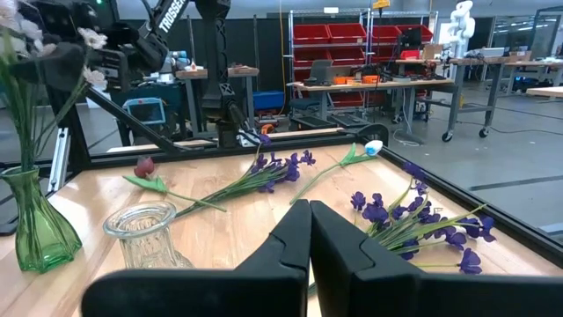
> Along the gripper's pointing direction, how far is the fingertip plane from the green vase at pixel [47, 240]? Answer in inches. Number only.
7.7
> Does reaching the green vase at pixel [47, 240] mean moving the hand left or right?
left
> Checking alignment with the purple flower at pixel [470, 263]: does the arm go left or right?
right
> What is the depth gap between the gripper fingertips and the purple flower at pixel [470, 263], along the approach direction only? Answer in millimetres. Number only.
155
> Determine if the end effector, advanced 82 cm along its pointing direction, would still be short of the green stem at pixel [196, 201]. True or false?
False
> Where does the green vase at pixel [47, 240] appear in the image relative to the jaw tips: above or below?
Below
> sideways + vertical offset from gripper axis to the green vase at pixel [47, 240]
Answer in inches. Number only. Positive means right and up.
[-12.0, -6.4]
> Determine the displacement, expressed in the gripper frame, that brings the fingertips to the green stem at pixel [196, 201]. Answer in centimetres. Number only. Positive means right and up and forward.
[-16.2, -18.5, 34.1]
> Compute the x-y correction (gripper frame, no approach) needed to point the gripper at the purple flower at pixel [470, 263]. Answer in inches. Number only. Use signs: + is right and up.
[7.7, -6.3]
